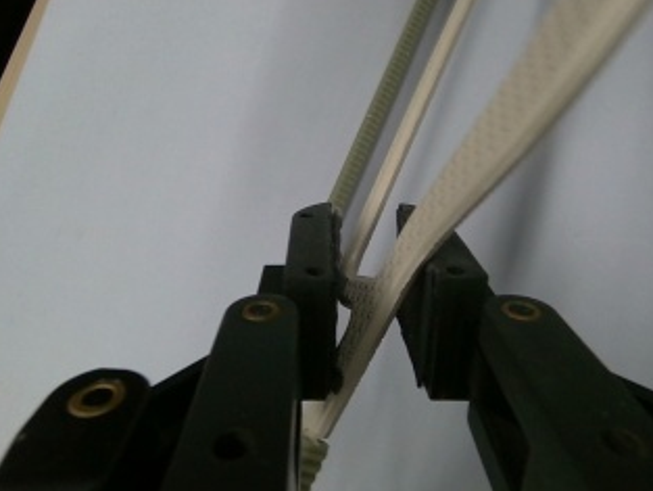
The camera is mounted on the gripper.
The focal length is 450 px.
Between the point at <366, 103> and the point at <472, 347>, the more distant from the lens is the point at <366, 103>.
The distance between the lens and the point at <253, 285> is 17.3 cm.
Relative to the camera, the point at <26, 224> is deeper than the point at <549, 197> by 13.8 cm.
The point at <59, 53> is at a depth of 32.0 cm.
Measured from the camera, the point at <364, 113> is 17.4 cm away.
